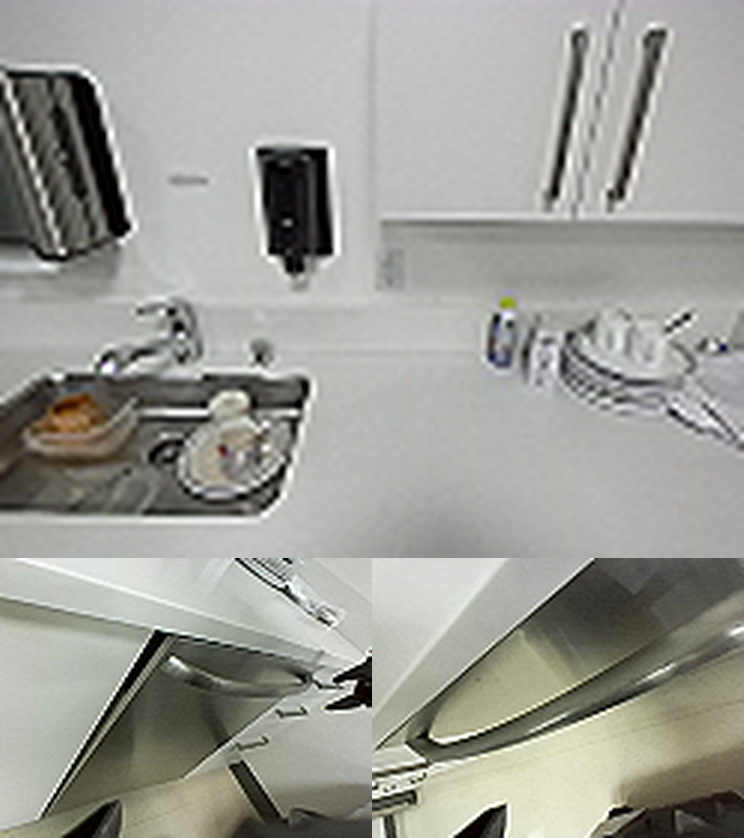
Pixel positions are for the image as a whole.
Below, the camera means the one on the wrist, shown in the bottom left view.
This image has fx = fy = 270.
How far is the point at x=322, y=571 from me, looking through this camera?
The depth is 122.6 cm.

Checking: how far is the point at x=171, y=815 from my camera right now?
117.7 cm.

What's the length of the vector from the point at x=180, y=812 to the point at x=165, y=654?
About 100.1 cm apart.

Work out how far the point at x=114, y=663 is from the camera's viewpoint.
I'd say 38.7 cm.

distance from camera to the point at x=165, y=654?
It's 39.8 cm away.

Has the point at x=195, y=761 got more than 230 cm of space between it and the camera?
no

